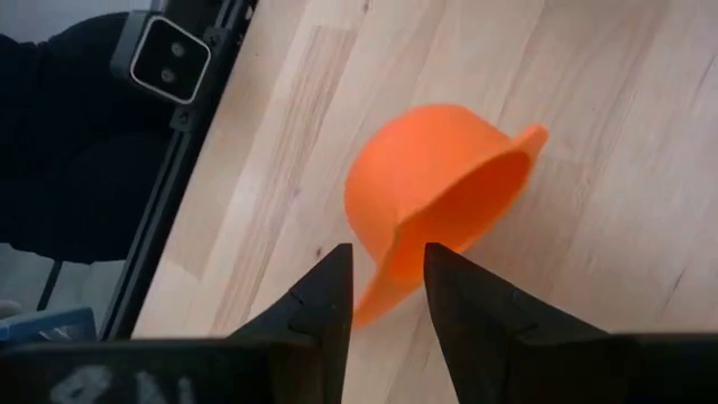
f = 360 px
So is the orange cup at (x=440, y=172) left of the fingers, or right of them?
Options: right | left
right
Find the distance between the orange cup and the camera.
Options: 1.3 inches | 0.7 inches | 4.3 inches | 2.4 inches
4.3 inches
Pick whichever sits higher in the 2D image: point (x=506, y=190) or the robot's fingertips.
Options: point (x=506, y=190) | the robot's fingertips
point (x=506, y=190)
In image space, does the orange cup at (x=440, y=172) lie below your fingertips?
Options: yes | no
no
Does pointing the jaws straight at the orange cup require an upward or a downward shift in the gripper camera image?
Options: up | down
up
